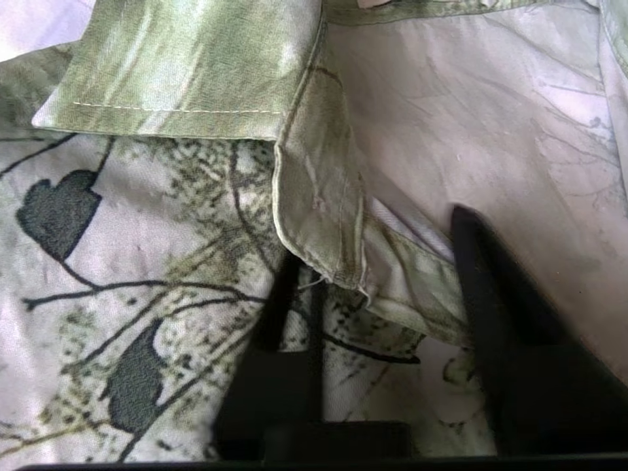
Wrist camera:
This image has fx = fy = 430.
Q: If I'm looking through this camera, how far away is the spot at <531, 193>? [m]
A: 0.153 m
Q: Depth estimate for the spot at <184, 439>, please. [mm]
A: 102 mm
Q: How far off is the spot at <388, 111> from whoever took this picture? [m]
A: 0.150 m
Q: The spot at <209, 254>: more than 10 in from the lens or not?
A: no
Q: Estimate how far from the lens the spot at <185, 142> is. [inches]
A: 4.9 in
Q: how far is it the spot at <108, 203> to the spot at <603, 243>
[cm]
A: 16.5 cm
